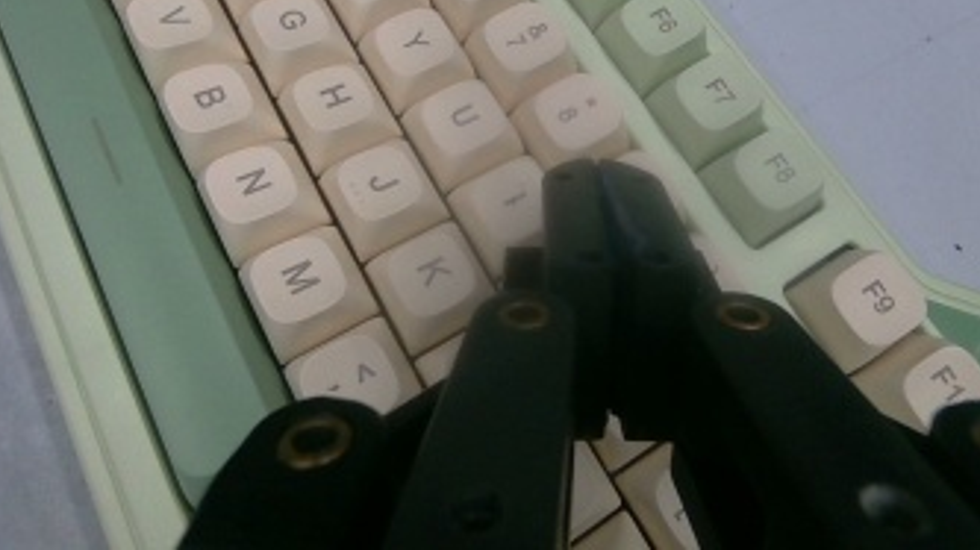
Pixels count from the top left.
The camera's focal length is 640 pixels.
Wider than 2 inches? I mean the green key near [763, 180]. Nope.
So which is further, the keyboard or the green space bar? keyboard
